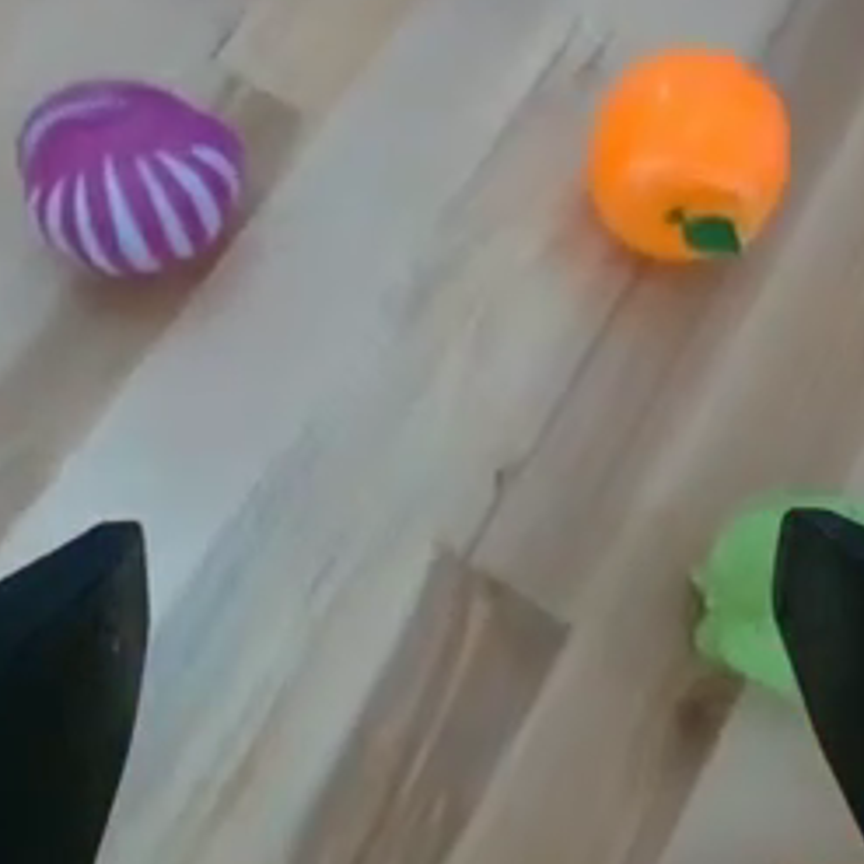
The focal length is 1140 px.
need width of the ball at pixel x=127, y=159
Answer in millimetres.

The width across the ball at pixel x=127, y=159 works out to 53 mm.

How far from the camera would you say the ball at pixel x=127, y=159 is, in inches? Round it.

The ball at pixel x=127, y=159 is at a depth of 10 in.

